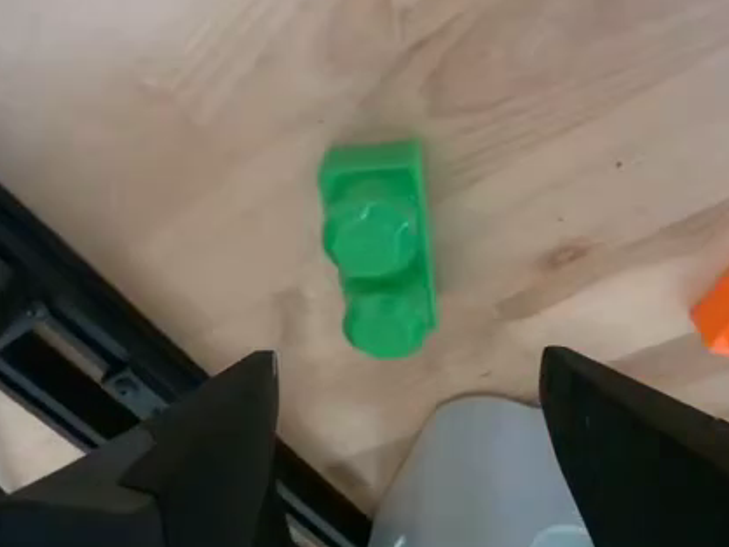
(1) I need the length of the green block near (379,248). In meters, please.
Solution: 0.068 metres
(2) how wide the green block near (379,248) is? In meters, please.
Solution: 0.032 metres
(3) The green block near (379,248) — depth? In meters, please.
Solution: 0.159 metres
